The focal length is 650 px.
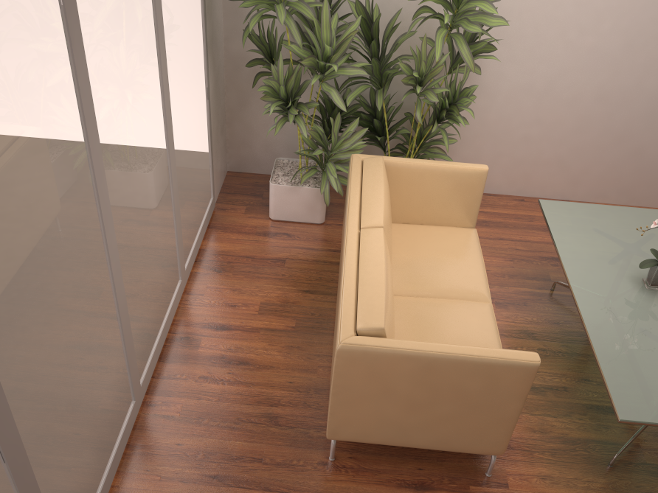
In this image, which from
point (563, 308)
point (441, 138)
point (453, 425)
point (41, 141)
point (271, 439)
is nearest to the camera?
point (41, 141)

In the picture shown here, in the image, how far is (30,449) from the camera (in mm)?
2087

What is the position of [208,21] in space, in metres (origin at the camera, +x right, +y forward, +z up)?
(-0.79, 4.37, 1.46)

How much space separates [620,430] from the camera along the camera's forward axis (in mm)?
3480

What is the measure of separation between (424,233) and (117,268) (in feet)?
6.73

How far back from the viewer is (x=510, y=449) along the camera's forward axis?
332 cm

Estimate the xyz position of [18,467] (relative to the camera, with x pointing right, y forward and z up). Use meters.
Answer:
(-0.99, 1.99, -0.71)

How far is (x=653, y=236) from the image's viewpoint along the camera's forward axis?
13.3 feet

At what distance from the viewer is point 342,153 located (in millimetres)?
4596

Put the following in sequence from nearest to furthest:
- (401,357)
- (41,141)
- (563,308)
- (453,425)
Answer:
(41,141) → (401,357) → (453,425) → (563,308)

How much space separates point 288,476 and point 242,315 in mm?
1220

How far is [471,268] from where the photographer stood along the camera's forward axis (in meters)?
3.88

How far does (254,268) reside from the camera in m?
4.44

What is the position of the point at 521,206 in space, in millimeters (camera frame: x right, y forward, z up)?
(1548, 5366, 315)

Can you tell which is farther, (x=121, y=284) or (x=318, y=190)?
(x=318, y=190)

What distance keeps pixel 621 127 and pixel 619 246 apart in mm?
1579

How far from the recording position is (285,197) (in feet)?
15.8

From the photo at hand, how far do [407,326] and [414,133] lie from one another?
2.25m

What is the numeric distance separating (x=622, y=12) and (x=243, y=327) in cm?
335

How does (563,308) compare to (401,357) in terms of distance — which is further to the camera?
(563,308)

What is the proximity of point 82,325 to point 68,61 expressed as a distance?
967mm

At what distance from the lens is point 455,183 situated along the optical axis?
4.16 metres

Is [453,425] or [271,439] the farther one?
[271,439]
